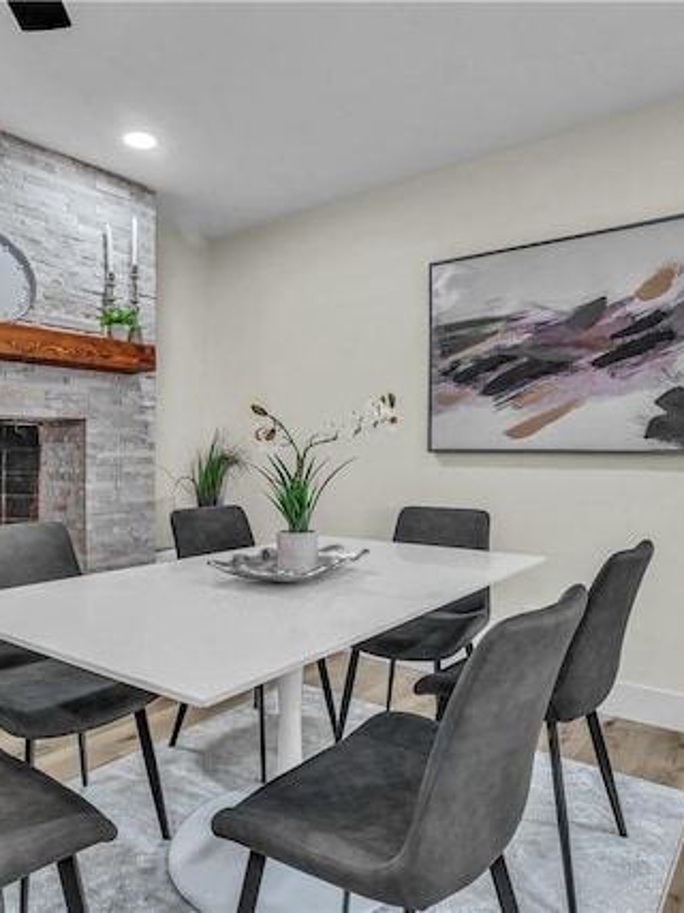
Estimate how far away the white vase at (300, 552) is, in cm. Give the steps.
Opposite edges: (297, 531), (297, 574)
Physical span ≈ 12.1 cm
Apparent span = 574 - 531 = 43 px
Focal length ≈ 670 px
Depth = focal length × physical span / apparent span = 670 × 12.1 / 43 = 188.5 cm
